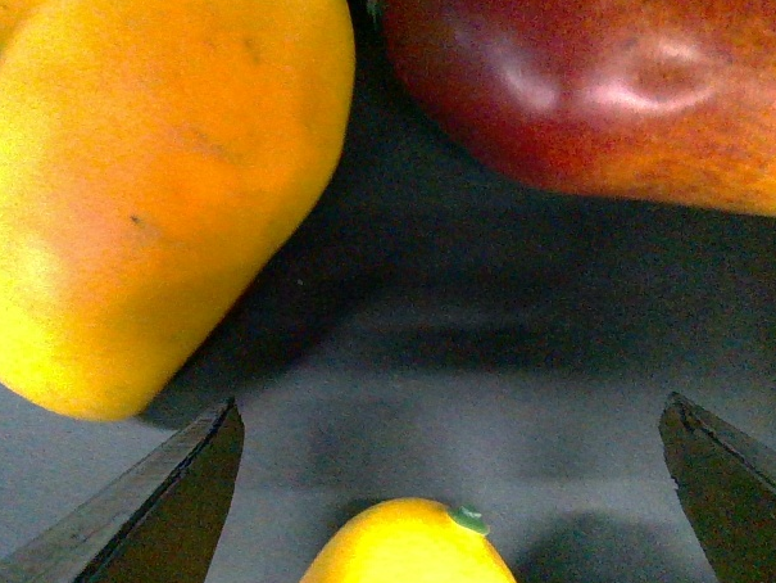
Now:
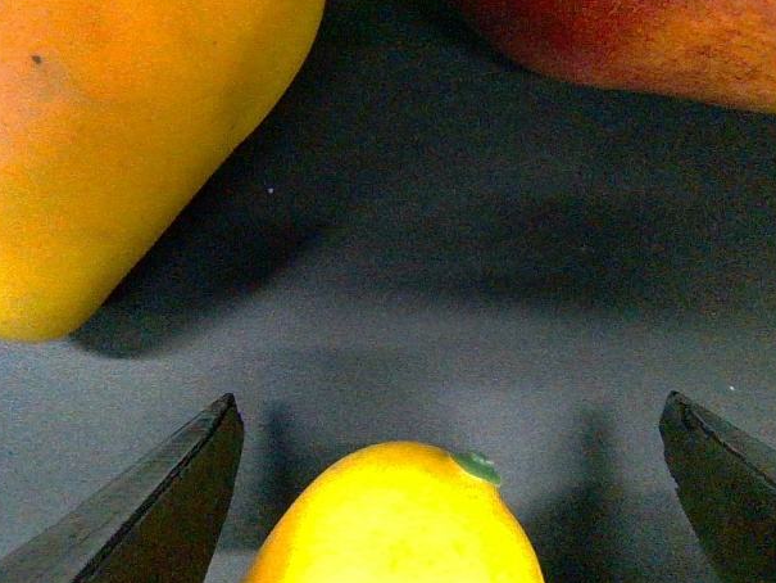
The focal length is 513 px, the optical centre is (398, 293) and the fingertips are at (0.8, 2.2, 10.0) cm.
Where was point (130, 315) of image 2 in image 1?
[184, 396]
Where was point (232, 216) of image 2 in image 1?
[267, 312]
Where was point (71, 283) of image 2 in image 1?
[144, 375]
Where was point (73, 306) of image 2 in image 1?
[146, 393]
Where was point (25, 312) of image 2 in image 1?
[108, 399]
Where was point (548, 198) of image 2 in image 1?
[538, 280]
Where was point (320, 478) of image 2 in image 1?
[340, 532]
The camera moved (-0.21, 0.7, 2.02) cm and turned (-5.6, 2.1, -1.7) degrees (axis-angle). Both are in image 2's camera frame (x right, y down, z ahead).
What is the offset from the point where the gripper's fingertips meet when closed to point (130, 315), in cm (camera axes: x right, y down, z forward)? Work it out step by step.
Match in image 1: (184, 396)
Lens distortion: small
Corrected for the turn = (184, 396) rotated by (5.6, -2.1, 1.7) degrees = (163, 339)
Shift in x = 163 - 130 = 33 px
Pixels from centre = 163 - 398 = -235 px
Depth = (focal length * move right - pixels from centre * move ahead) / shift = (513 * (-0.21) - (-235) * 2.02) / 33 = (-107.73 - (-474.7)) / 33 = 366.97 / 33 = 11.1 cm
Right of the camera = (x - centre x) * depth / focal length = (130 - 398) * 11.1 / 513 = -5.8 cm
Down from the camera = (y - centre y) * depth / focal length = (315 - 293) * 11.1 / 513 = 0.5 cm
Offset = (right, down, depth) - fingertips = (-5.8, 0.5, 11.1) - (0.8, 2.2, 10.0) = (-6.6, -1.7, 1.1) cm
Would closing now pinch that exact spot? no
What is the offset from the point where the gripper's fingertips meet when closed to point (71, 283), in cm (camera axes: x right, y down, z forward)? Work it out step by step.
Match in image 1: (144, 375)
Lens distortion: small
Corrected for the turn = (144, 375) rotated by (5.6, -2.1, 1.7) degrees = (121, 317)
Shift in x = 121 - 71 = 50 px
Pixels from centre = 121 - 398 = -277 px
Depth = (focal length * move right - pixels from centre * move ahead) / shift = (513 * (-0.21) - (-277) * 2.02) / 50 = (-107.73 - (-559.54)) / 50 = 451.81 / 50 = 9.0 cm
Right of the camera = (x - centre x) * depth / focal length = (71 - 398) * 9.0 / 513 = -5.7 cm
Down from the camera = (y - centre y) * depth / focal length = (283 - 293) * 9.0 / 513 = -0.2 cm
Offset = (right, down, depth) - fingertips = (-5.7, -0.2, 9.0) - (0.8, 2.2, 10.0) = (-6.5, -2.4, -1.0) cm
Would closing now pinch that exact spot? no
